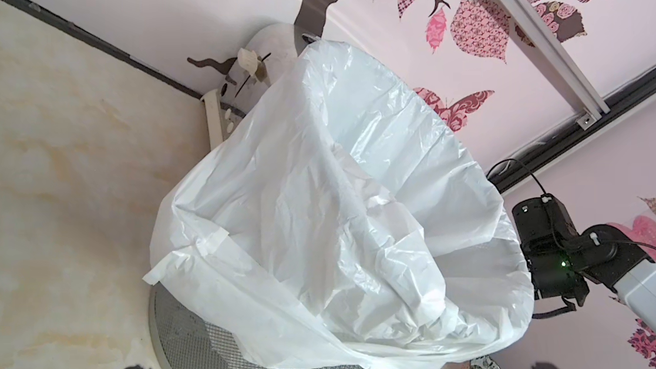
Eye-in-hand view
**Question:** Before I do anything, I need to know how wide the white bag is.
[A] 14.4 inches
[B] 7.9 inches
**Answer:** [B]

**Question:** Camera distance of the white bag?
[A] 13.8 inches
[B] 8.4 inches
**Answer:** [B]

